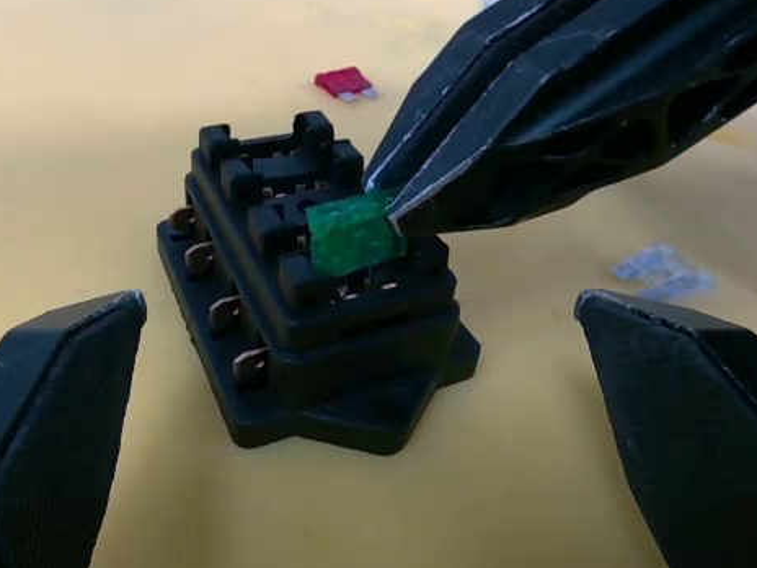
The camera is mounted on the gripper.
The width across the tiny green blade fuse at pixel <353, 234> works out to 1.3cm.
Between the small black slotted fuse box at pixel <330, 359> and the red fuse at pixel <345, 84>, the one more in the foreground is the small black slotted fuse box.
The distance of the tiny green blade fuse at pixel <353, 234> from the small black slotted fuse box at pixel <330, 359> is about 2.3cm.
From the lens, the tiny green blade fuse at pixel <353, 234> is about 10.3cm away.
